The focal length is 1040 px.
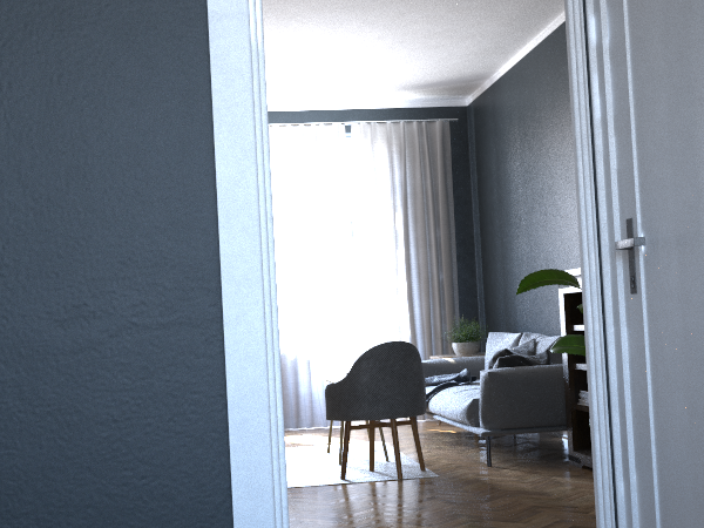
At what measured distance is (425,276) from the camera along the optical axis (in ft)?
31.6

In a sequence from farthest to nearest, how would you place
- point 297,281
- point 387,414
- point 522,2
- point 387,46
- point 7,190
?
1. point 297,281
2. point 387,46
3. point 522,2
4. point 387,414
5. point 7,190

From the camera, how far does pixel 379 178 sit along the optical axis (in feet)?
31.6

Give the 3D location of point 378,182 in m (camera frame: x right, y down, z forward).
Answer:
(0.24, -0.75, 9.62)

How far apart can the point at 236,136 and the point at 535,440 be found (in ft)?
19.9

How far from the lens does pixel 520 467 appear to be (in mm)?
6287

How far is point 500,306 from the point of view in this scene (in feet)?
30.1

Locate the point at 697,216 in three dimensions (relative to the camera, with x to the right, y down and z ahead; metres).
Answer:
(0.83, -0.11, 2.53)

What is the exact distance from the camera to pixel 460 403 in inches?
273

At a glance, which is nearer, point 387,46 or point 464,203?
point 387,46

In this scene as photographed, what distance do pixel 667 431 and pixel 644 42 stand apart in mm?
1029

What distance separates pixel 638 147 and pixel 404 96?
6954 millimetres

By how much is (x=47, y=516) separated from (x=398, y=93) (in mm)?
7964

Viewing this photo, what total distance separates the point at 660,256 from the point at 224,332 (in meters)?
1.34

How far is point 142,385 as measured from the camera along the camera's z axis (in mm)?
1927

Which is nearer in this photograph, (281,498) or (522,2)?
(281,498)

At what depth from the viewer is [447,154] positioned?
977 cm

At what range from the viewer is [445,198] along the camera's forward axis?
9701 millimetres

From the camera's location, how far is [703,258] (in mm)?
2507

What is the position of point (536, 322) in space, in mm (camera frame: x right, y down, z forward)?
(1452, 458, 8188)

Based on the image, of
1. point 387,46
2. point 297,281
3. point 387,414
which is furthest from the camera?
point 297,281

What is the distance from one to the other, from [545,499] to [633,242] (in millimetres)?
2706

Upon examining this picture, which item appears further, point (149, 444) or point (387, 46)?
point (387, 46)
